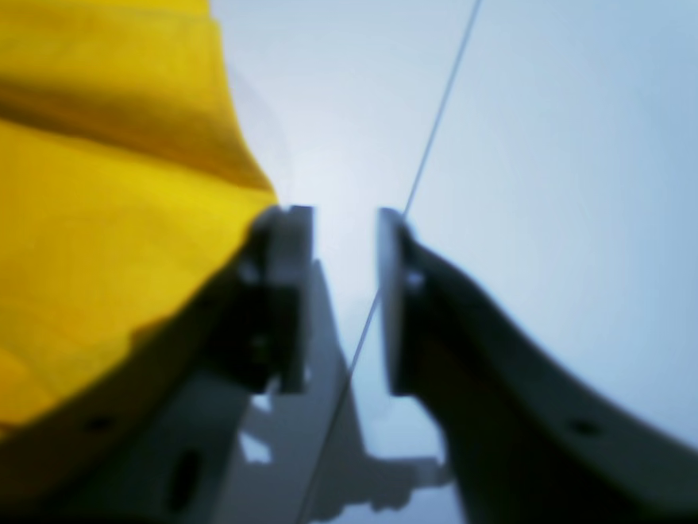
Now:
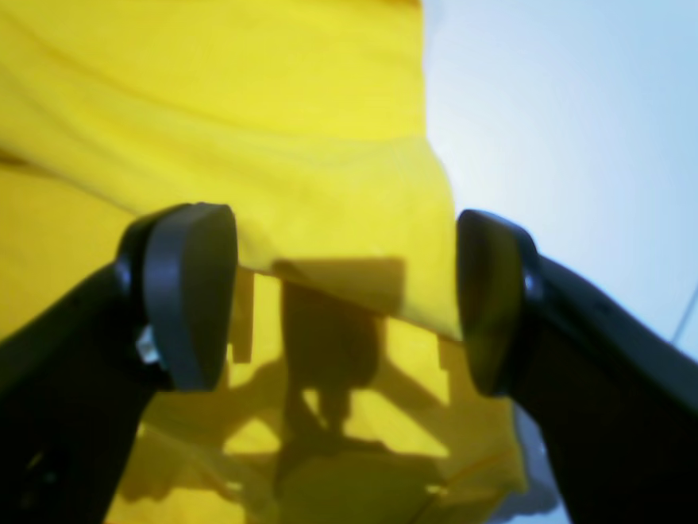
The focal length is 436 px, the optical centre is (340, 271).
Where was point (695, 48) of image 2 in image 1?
[448, 24]
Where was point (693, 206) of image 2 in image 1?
[447, 135]
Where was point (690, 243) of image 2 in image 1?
[445, 162]
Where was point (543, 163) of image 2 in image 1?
[343, 92]
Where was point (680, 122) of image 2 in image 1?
[438, 75]
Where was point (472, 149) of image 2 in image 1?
[287, 75]
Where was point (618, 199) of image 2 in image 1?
[397, 125]
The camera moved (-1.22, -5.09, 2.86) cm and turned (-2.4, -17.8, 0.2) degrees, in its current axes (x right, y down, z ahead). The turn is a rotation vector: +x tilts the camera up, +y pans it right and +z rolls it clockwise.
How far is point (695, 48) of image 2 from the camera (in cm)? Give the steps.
Match in image 1: (448, 24)
Lens distortion: small
Without the rotation = (448, 24) rotated by (2.4, 17.8, -0.2) degrees = (614, -39)
Parallax in y = -39 - 48 = -87 px
Pixels from centre = -39 - 271 = -310 px
Depth = (focal length * move down - pixels from centre * move ahead) / parallax = (436 * (-5.09) - (-310) * 2.86) / (-87) = (-2219.24 - (-886.6)) / (-87) = -1332.64 / (-87) = 15.3 cm
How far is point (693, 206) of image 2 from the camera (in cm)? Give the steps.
Match in image 1: (447, 135)
Lens distortion: small
Without the rotation = (447, 135) rotated by (2.4, 17.8, -0.2) degrees = (611, 93)
Parallax in y = 93 - 206 = -113 px
Pixels from centre = 93 - 271 = -178 px
Depth = (focal length * move down - pixels from centre * move ahead) / parallax = (436 * (-5.09) - (-178) * 2.86) / (-113) = (-2219.24 - (-509.08)) / (-113) = -1710.16 / (-113) = 15.1 cm
